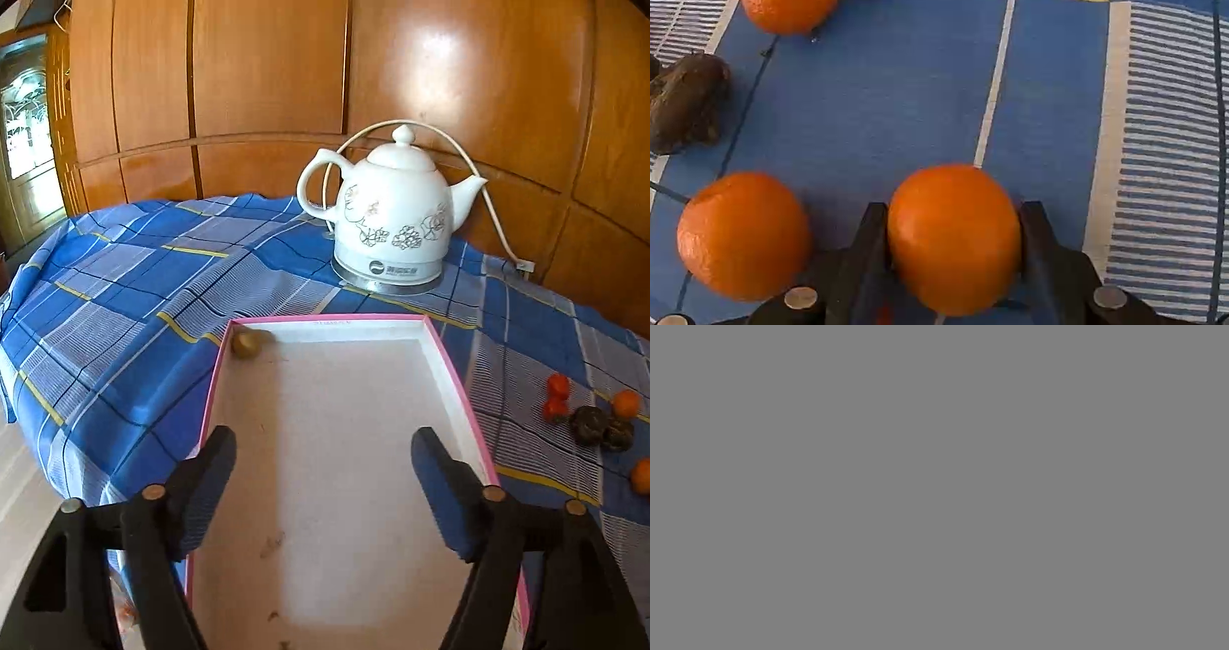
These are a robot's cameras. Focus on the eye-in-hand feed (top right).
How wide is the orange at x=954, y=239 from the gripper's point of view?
About 33 mm.
